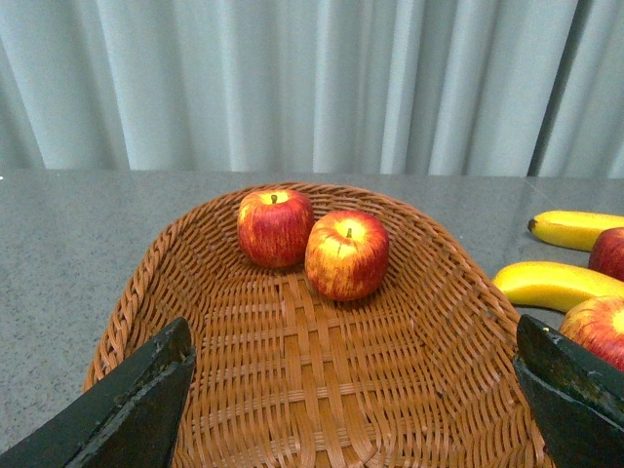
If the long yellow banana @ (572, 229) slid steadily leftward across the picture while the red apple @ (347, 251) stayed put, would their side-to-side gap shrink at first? yes
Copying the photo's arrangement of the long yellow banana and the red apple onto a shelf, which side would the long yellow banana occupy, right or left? right
